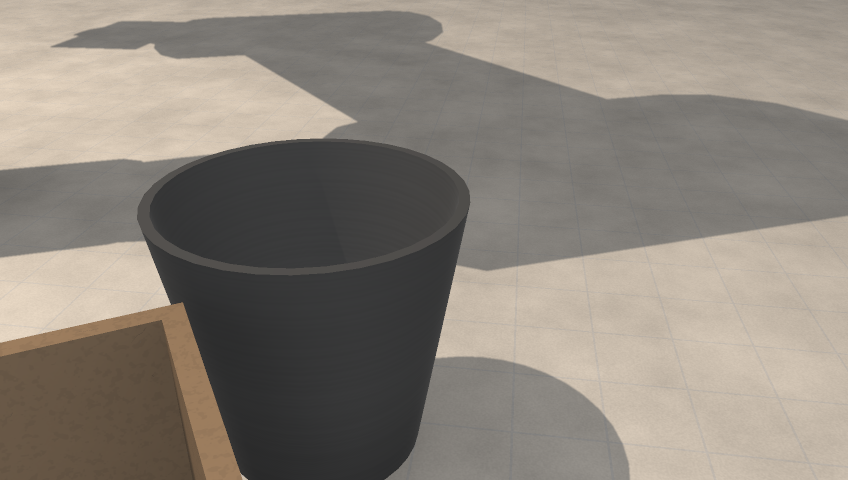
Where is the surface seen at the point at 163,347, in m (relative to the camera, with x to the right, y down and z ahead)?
(-0.058, 0.024, 0.155)

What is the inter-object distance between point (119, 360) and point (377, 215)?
0.331 feet

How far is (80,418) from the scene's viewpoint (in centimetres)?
15.4

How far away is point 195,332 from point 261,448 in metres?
0.040

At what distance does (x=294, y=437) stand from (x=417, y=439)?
5.2cm

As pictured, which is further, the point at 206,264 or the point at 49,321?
the point at 49,321

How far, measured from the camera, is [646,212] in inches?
14.95

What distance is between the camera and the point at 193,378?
0.135m

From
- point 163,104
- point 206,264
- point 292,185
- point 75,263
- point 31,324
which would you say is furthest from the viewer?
point 163,104

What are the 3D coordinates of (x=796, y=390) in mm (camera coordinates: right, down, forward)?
(133, 54, 250)

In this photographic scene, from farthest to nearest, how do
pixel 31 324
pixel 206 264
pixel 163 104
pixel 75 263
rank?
1. pixel 163 104
2. pixel 75 263
3. pixel 31 324
4. pixel 206 264

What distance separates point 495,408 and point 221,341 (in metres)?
0.106

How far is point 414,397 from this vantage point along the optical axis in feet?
0.656

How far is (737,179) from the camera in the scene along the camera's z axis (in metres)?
0.423

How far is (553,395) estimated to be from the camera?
0.806 ft

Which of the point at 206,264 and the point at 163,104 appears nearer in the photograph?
the point at 206,264

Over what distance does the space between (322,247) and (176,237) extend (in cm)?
5.4

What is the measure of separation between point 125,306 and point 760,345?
25.7 cm

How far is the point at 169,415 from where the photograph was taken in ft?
0.536

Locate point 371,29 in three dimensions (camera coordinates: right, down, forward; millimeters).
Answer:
(-61, -243, 807)

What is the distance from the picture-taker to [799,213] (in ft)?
1.252

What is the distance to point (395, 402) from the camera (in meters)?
0.192
